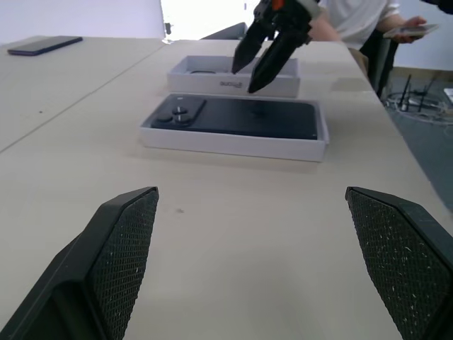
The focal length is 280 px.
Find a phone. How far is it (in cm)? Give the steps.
Pixel: (43, 46)
Edges: (13, 55), (77, 36)
Size in the image = √((77 − 13)² + (55 − 36)²) = 67 px
Actual size ≈ 15.1 cm
Distance from the camera = focal length × actual size ÷ size in the image = 280 × 15.1 ÷ 67 = 63.1 cm
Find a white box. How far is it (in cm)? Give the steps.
Pixel: (224, 83)
Edges: (168, 73), (299, 78)
Size in the image = √((299 − 168)² + (78 − 73)²) = 131 px
Actual size ≈ 17.0 cm
Distance from the camera = focal length × actual size ÷ size in the image = 280 × 17.0 ÷ 131 = 36.3 cm
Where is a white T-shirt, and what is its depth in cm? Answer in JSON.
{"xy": [354, 18], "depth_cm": 100.4}
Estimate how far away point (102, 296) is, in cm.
6.0
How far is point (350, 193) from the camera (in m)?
0.10
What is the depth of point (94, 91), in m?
0.39
